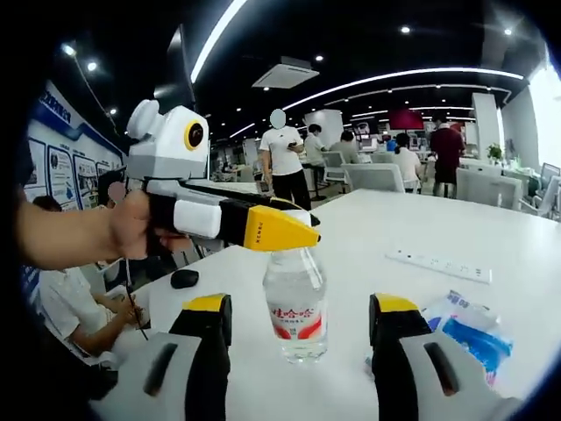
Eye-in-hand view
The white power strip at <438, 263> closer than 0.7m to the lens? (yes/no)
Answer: Yes
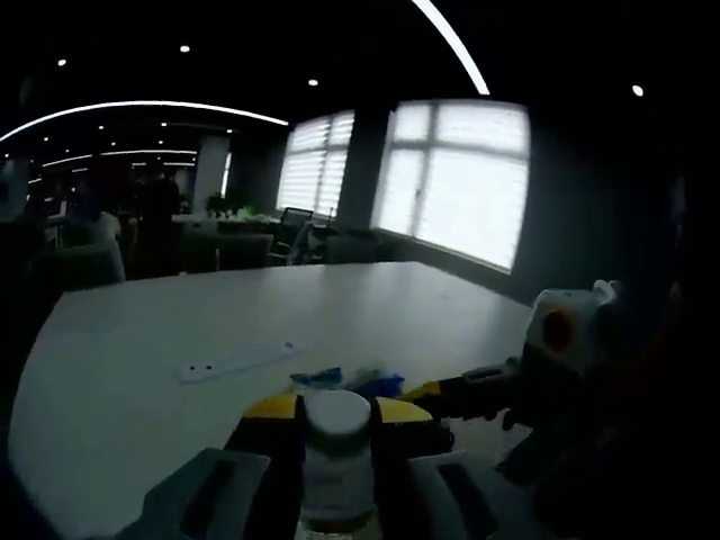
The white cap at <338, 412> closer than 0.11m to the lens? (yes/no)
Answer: Yes
